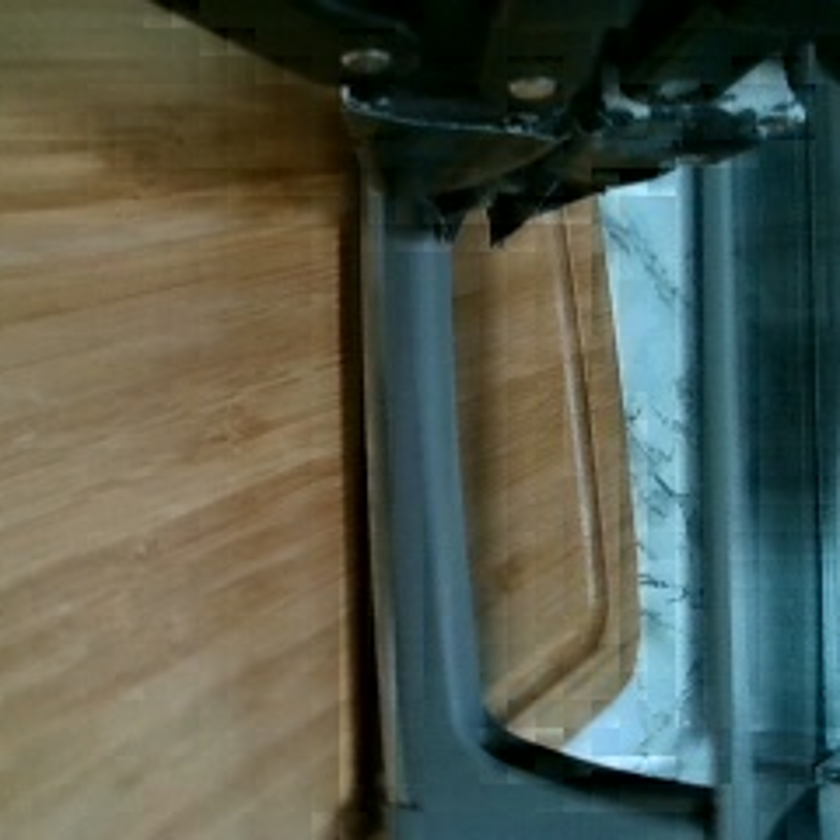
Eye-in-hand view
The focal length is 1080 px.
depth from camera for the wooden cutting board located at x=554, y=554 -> 25.0 cm
